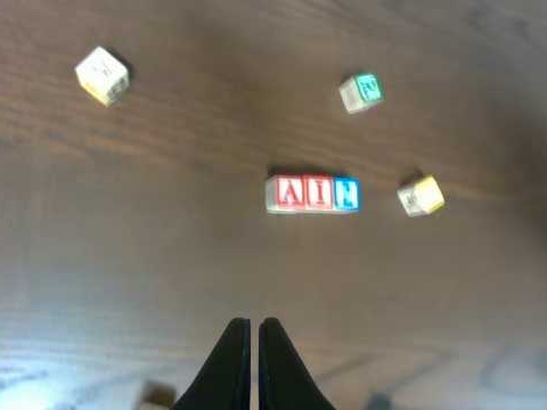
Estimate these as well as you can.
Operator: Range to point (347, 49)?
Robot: Somewhere near 0.440 m.
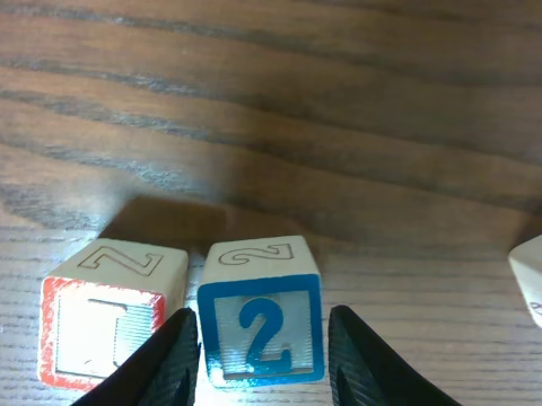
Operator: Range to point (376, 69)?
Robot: Somewhere near 0.107 m.
